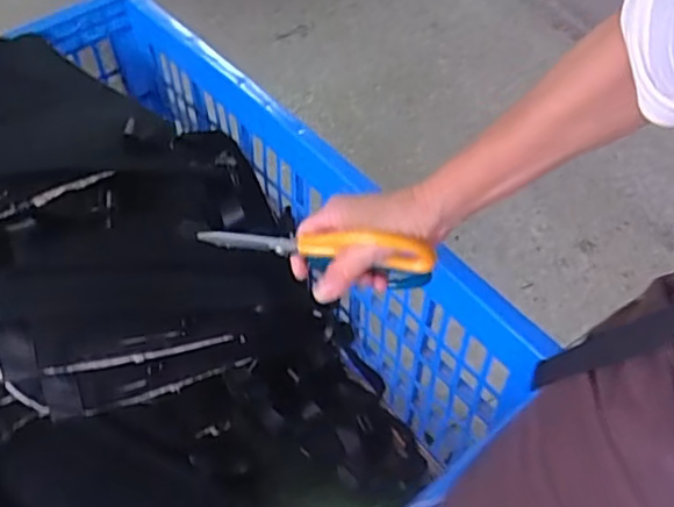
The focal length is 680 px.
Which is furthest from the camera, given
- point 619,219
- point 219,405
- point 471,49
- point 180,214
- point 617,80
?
point 471,49

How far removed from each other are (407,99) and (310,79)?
0.769 ft

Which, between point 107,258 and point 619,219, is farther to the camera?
point 619,219

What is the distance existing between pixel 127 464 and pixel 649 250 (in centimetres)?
98.0

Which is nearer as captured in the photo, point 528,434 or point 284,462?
point 528,434

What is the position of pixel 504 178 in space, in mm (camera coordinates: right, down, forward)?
(119, -53, 481)

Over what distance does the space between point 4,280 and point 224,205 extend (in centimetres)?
26.2

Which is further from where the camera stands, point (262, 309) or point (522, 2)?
point (522, 2)

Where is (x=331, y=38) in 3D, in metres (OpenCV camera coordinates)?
(-0.013, -0.531, 1.675)

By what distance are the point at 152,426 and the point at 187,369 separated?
12.7 centimetres

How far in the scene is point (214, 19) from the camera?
1.720m

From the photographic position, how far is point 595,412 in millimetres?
444

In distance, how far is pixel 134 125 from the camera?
0.823 metres

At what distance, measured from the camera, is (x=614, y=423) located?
17.05 inches

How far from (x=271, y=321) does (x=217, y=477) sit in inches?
7.77

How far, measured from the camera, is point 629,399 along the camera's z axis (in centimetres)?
42.9

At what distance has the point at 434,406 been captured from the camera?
2.843 feet

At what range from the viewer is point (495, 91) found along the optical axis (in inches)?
60.66

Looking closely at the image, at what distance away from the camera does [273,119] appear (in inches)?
32.51

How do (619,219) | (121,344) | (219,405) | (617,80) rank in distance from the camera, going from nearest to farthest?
(617,80) < (121,344) < (219,405) < (619,219)

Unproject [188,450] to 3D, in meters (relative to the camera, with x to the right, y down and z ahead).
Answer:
(-0.185, 0.245, 0.843)

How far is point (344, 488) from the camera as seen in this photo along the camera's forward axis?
2.949ft

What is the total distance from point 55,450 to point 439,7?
144.0 centimetres
